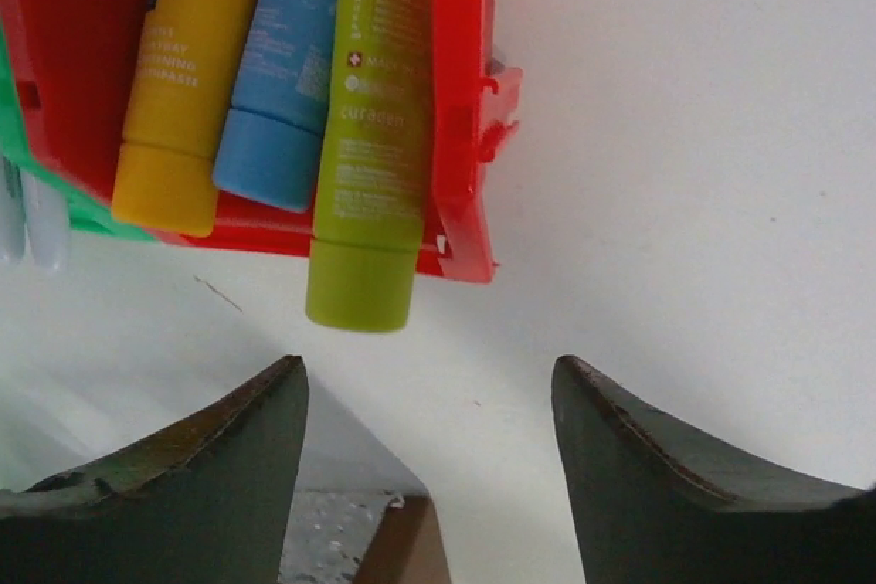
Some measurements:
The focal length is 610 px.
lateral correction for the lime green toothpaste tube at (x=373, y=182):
Left
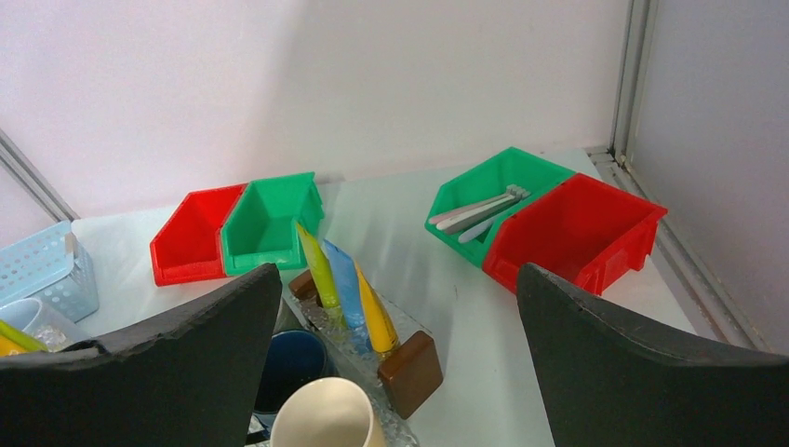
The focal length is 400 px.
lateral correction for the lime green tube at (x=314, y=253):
Left
